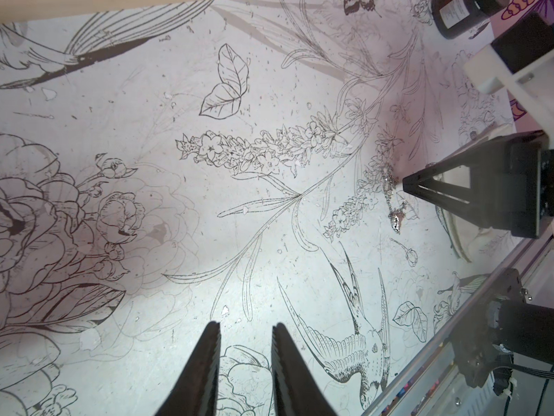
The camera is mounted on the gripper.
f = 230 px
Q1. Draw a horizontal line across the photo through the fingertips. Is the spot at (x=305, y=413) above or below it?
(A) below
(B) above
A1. (A) below

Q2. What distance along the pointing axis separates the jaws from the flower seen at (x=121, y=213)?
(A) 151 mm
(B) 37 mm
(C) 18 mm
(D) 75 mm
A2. (D) 75 mm

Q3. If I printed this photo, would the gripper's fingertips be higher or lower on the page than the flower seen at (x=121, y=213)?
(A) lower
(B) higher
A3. (A) lower

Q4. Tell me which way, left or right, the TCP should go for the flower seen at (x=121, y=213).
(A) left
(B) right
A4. (A) left

